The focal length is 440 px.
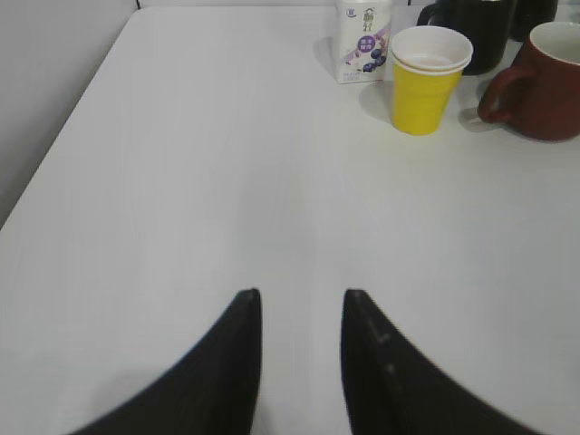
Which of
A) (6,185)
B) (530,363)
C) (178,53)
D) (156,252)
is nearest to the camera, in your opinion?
(530,363)

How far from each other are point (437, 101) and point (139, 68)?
35.1 cm

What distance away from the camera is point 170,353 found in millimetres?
299

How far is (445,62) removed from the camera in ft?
1.39

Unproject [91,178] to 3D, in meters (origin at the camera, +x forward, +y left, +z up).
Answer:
(0.415, 0.184, 0.023)

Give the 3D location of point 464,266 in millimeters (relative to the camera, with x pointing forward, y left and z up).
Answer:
(339, -132, -49)

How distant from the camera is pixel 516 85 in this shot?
423mm

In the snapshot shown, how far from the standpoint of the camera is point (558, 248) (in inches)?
13.71

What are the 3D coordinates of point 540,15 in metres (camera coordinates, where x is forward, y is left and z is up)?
(0.541, -0.302, 0.225)

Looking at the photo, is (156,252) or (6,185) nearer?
(156,252)

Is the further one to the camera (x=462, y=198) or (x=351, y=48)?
(x=351, y=48)

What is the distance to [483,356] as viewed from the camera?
0.29 m

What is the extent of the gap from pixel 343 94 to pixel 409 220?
0.621ft

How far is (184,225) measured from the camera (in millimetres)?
374

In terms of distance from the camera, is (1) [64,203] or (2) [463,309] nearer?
(2) [463,309]

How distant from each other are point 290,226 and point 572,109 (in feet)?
0.90

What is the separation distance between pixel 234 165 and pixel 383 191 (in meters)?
0.14

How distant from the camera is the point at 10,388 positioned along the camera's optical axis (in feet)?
0.94

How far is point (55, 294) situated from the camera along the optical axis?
333 millimetres

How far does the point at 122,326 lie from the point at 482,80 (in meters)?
0.45

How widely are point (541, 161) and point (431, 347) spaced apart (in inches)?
8.89

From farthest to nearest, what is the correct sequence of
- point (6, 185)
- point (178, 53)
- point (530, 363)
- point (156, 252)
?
point (178, 53) → point (6, 185) → point (156, 252) → point (530, 363)

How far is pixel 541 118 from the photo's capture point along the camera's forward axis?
0.42 meters
